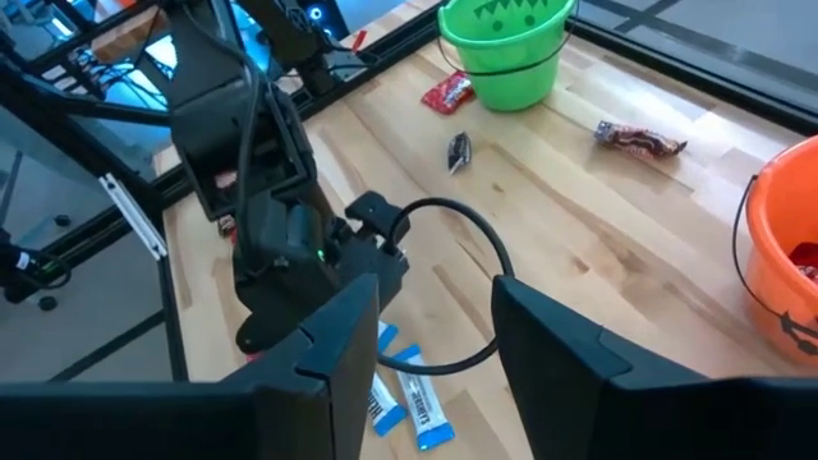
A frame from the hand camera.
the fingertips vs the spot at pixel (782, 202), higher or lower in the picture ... lower
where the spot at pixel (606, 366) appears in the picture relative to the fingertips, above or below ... below
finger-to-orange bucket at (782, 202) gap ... 34.0cm
